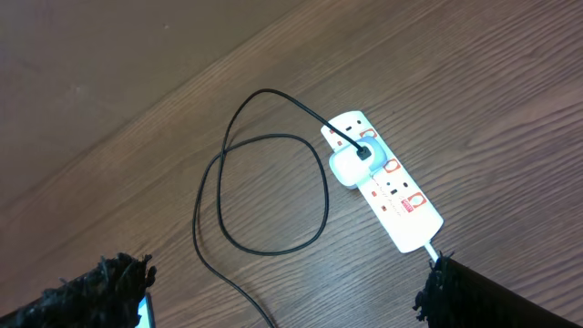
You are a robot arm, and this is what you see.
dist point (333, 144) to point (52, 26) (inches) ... 17
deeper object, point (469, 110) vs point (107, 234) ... point (107, 234)
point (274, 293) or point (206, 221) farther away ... point (206, 221)
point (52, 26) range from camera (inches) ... 16
